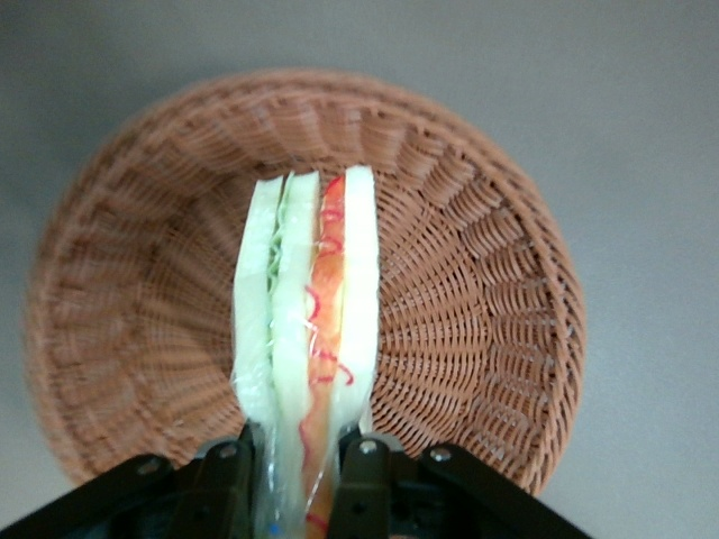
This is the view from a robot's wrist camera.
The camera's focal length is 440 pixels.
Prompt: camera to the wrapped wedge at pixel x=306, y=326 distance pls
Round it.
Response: 0.13 m

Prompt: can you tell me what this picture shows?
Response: a black gripper has a plastic-wrapped white-bread sandwich between its fingers, over a round brown woven basket on a plain grey surface.

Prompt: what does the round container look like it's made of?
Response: woven wicker or something similar

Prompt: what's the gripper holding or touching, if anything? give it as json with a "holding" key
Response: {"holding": "wrapped sandwich"}

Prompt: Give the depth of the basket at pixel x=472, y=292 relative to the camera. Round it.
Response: 0.26 m

